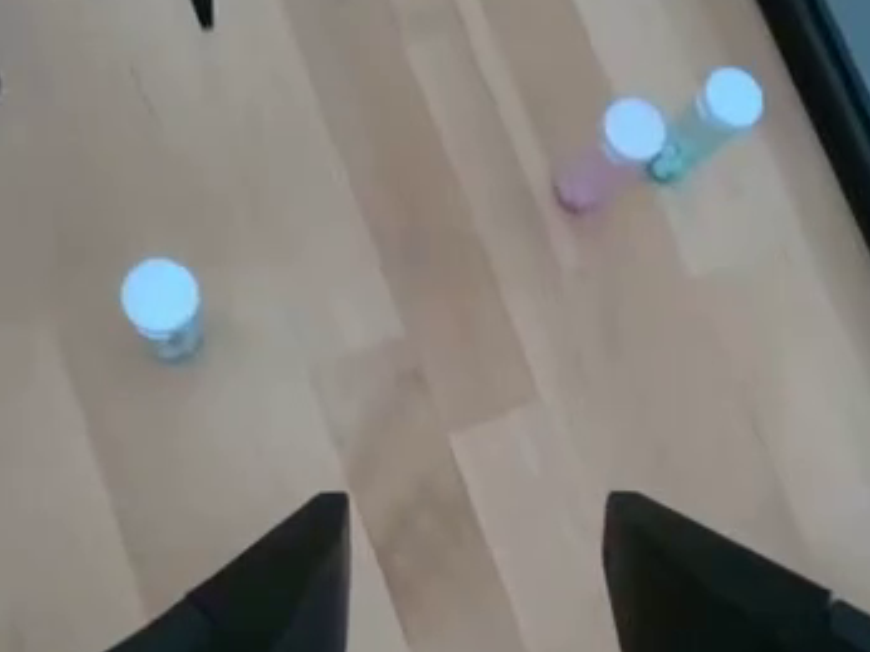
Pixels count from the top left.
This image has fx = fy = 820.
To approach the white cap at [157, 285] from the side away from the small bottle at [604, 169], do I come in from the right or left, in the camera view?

left

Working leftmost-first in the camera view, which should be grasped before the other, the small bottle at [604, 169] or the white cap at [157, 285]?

the white cap

